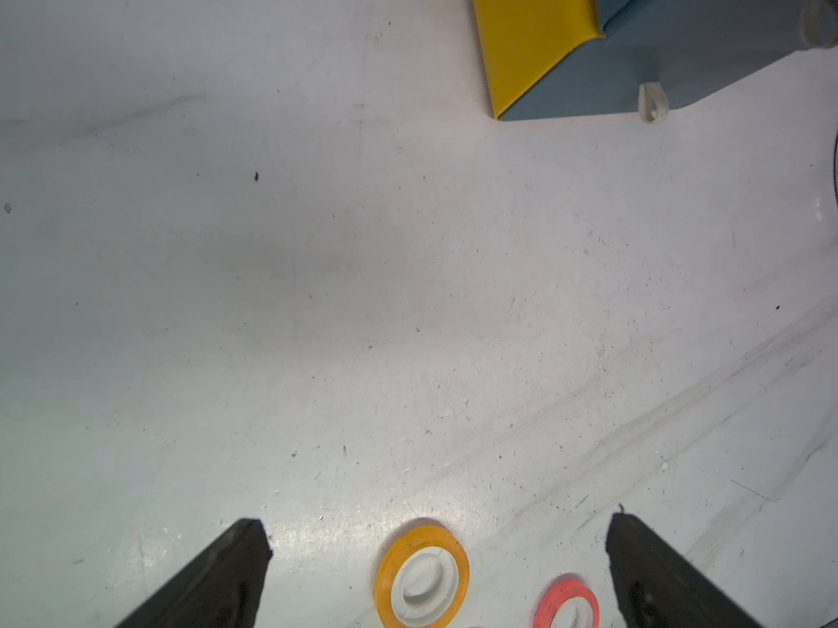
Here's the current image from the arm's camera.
Query: What is the depth gap between the gripper fingertips and the orange-yellow tape roll @ x=420, y=537, along the approach direction only (cm)?
Result: About 6.7 cm.
Query: from the fingertips, is the orange tape roll @ x=420, y=587 under 30 cm away
Reply YES or NO.
Result: YES.
Query: Could you tell me the side and height adjustment to line the gripper up with the orange-yellow tape roll @ x=420, y=537 (cm)?
Result: Left: 0.1 cm; down: 10.2 cm.
